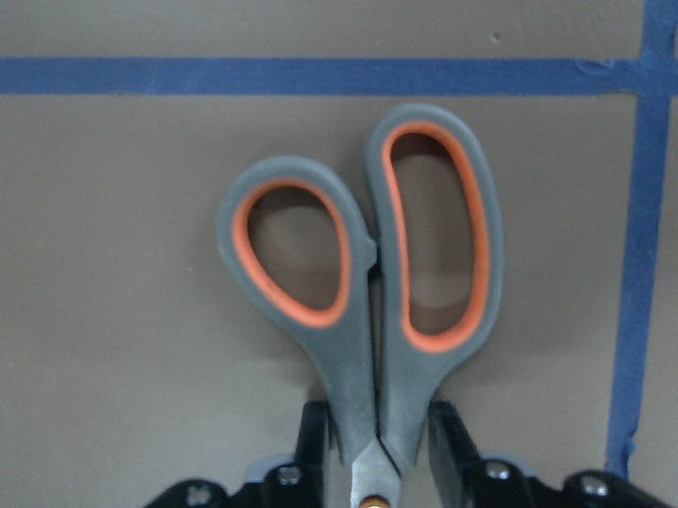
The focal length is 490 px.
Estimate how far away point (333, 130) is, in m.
0.141
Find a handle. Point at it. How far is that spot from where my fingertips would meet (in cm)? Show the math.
Where the fingertips would meet: at (377, 432), depth ≈ 16.0 cm
Handle: at (420, 359), depth ≈ 14.2 cm
Forward = object depth − fingertip depth = 14.2 − 16.0 = -1.8 cm
Right of the fingertips ≈ 1.1 cm
Down from the fingertips ≈ -2.8 cm
Total distance = √(forward² + right² + down²) = √((-1.8)² + 1.1² + (-2.8)²) = 3.5 cm
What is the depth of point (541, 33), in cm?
13.7
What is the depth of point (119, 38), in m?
0.137
